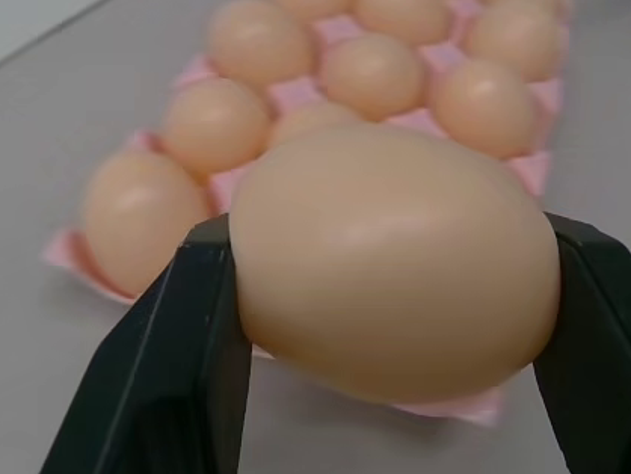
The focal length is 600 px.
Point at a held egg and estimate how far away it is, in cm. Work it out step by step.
Position in the image: (394, 260)
Edge pixels: (236, 261), (559, 261)
Apparent size = 559 - 236 = 323 px
Actual size ≈ 4.3 cm
Depth = focal length * actual size / apparent size = 600 * 4.3 / 323 = 8.0 cm
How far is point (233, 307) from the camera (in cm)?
7.6
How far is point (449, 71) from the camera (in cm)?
21.4
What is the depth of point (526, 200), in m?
0.084
